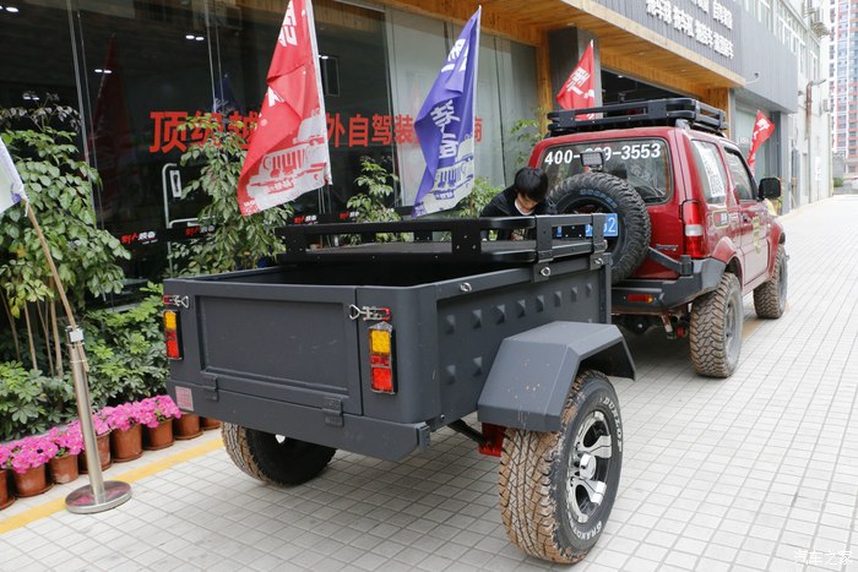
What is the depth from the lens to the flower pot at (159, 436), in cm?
500.0
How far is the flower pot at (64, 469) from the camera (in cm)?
442.2
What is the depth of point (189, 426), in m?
5.188
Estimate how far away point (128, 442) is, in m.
4.762
